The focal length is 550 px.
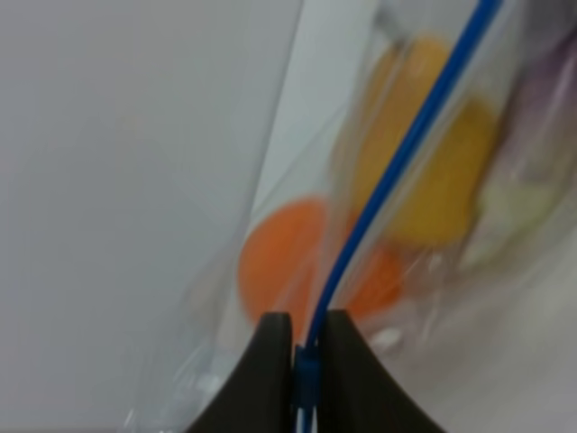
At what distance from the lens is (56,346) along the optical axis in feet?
1.201

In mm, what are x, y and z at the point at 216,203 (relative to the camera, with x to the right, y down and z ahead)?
(-58, -12, 409)

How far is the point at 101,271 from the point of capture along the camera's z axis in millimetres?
378

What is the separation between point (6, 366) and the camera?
13.98 inches

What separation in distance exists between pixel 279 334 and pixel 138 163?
0.307m

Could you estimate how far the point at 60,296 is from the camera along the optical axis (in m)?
0.367

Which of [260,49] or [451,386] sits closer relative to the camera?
[451,386]

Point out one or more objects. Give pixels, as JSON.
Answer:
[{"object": "strip", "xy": [406, 144]}, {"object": "yellow pear", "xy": [442, 180]}]

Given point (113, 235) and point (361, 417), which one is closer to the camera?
point (361, 417)

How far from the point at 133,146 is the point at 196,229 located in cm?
7.3

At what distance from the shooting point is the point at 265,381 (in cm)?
9.1

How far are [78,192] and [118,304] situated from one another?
8.1cm

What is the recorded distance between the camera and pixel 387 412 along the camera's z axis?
0.270 ft

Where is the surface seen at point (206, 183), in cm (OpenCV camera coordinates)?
(-6.5, -2.7, 40.8)

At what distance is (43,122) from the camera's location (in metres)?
0.368

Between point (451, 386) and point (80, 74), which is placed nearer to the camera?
point (451, 386)

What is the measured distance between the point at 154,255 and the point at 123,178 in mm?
59

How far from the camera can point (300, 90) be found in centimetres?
40.8
